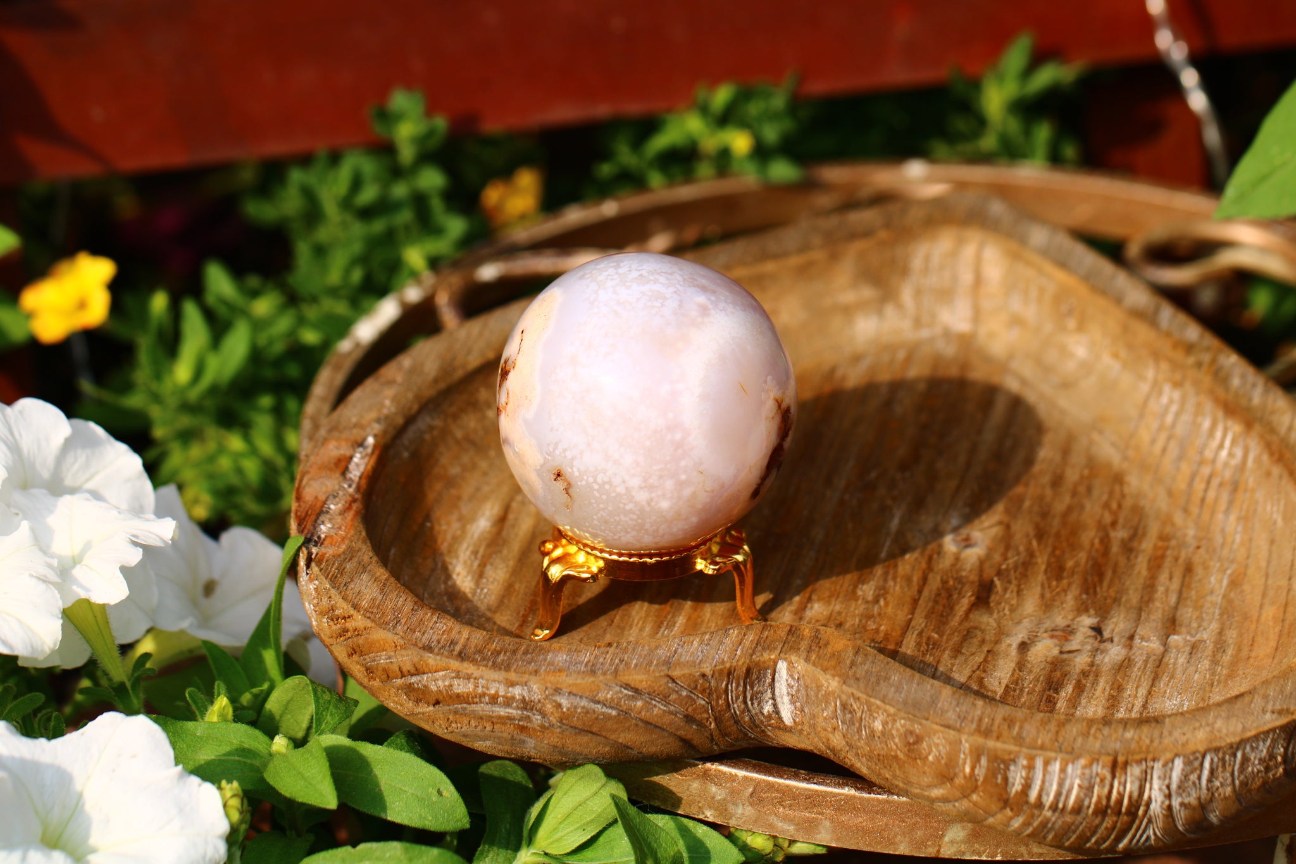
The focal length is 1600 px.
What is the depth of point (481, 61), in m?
0.54
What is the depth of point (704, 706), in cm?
31.7
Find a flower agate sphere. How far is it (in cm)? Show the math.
Location: (644, 403)
Endpoints: (621, 550), (667, 256)
Span in pixels = sqrt((667 - 621)^2 + (550 - 256)^2) = 298 px
Actual span ≈ 6.0 cm
Distance = focal length * actual span / span in pixels = 1600 * 6.0 / 298 = 32.2 cm
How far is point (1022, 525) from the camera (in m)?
0.38
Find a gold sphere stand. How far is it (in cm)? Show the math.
Location: (640, 569)
Endpoints: (542, 576), (749, 564)
Span in pixels = sqrt((749 - 542)^2 + (576 - 564)^2) = 207 px
Actual span ≈ 4.4 cm
Distance = focal length * actual span / span in pixels = 1600 * 4.4 / 207 = 34.0 cm
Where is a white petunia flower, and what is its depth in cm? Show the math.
Location: (226, 587)
Endpoints: (158, 514), (335, 670)
Span in pixels = sqrt((335 - 158)^2 + (670 - 514)^2) = 236 px
Actual span ≈ 5.6 cm
Distance = focal length * actual span / span in pixels = 1600 * 5.6 / 236 = 38.0 cm
